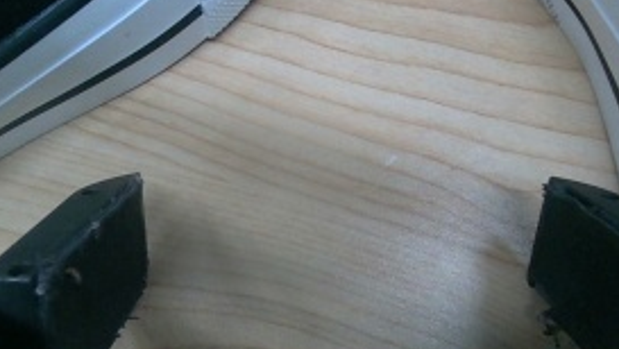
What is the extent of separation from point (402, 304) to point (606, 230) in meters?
0.042

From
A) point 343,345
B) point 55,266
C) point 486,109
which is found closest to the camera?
point 55,266

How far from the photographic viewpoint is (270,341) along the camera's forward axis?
0.097 metres

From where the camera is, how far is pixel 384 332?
99 millimetres

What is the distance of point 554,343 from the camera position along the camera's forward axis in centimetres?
9.9

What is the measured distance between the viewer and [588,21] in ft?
0.386

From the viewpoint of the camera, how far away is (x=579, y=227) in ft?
0.257

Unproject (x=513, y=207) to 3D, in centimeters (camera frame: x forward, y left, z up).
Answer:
(11.3, -4.6, -0.7)

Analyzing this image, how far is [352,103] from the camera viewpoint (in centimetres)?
12.5

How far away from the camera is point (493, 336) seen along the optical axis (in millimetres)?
99

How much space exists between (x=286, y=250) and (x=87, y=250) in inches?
1.87

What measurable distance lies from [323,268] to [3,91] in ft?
0.239

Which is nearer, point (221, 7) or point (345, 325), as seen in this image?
point (345, 325)

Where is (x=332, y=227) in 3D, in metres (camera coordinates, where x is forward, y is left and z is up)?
(0.109, -0.005, -0.012)

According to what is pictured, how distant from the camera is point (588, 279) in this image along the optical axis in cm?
7.7

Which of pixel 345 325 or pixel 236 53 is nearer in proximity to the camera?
pixel 345 325

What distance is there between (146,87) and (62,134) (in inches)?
0.93

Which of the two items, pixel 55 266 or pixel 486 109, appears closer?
pixel 55 266

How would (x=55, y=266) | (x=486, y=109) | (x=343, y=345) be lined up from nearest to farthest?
(x=55, y=266), (x=343, y=345), (x=486, y=109)

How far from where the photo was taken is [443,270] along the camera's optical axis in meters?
0.105

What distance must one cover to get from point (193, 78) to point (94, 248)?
0.068 m

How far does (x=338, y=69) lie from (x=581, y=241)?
0.240 ft

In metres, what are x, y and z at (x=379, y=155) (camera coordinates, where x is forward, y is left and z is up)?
(0.118, -0.017, 0.005)
